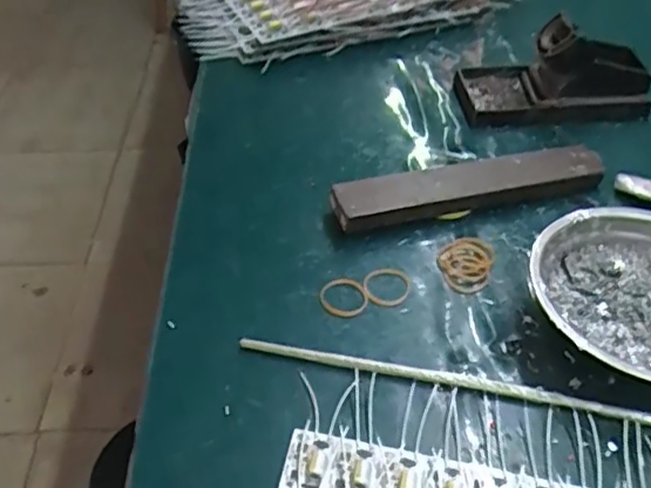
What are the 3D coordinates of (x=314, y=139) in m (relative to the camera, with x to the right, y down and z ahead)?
(-0.009, -0.085, 0.533)

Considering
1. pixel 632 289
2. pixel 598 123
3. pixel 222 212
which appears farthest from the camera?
pixel 598 123

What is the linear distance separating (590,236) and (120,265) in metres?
1.076

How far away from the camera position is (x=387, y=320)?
0.402 meters

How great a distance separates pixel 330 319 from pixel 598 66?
0.310 meters

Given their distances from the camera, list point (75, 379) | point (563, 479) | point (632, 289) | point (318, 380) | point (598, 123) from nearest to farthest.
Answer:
point (563, 479) → point (318, 380) → point (632, 289) → point (598, 123) → point (75, 379)

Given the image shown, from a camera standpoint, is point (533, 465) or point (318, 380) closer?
point (533, 465)

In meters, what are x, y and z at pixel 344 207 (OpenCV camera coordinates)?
(0.012, -0.025, 0.439)

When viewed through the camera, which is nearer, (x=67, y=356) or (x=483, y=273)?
(x=483, y=273)

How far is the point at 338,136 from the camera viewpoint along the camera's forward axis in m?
0.527

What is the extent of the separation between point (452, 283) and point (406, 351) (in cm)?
6.2

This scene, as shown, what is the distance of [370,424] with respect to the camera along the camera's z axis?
1.137 ft

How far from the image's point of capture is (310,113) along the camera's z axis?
54.8 cm

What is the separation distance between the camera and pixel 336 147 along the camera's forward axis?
52.2cm

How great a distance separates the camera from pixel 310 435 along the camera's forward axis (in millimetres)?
341

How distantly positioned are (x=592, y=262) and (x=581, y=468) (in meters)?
0.141

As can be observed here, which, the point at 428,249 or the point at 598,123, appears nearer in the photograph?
the point at 428,249

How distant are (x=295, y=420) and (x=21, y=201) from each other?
1.144 metres

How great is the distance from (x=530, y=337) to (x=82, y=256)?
109.9 centimetres

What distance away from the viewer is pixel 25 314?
1.251m

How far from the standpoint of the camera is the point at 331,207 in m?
0.464

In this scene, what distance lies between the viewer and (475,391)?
14.24 inches

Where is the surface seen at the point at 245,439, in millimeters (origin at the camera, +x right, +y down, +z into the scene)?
(-42, 104, 345)
